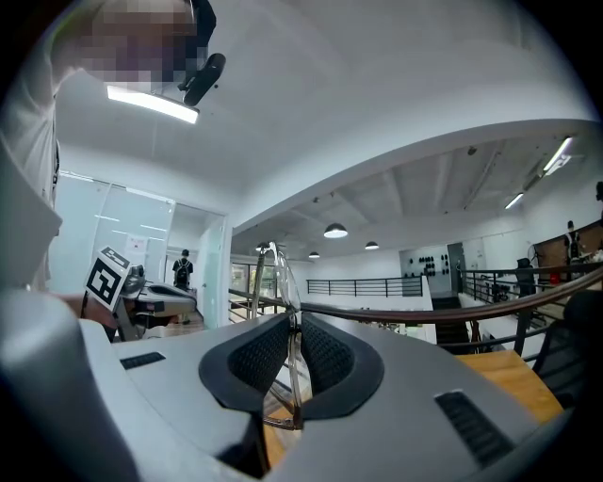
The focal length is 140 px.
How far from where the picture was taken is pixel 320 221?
19.234 ft

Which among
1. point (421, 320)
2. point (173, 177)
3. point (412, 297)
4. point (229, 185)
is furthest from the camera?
point (412, 297)

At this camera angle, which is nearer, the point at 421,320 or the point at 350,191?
the point at 421,320

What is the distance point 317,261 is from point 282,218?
3803 mm

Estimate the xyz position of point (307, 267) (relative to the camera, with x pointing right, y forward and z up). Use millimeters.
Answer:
(481, 8744, -1644)

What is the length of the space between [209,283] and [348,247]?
611.5cm

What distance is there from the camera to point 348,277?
7077 mm

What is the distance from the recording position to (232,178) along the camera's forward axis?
274.3 cm

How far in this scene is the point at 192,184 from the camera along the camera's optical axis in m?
2.15

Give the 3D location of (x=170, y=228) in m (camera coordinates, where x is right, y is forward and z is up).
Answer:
(-2.039, 1.785, 0.207)

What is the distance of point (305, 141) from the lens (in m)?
1.67

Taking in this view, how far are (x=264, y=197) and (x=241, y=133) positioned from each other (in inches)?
53.49

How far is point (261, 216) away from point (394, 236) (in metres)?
5.86

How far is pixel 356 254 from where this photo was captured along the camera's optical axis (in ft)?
22.88

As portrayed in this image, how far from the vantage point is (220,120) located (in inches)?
69.61

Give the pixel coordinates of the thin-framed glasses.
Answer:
(287,282)

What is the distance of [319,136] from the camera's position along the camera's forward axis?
150.7cm

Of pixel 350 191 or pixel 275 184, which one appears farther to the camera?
pixel 350 191
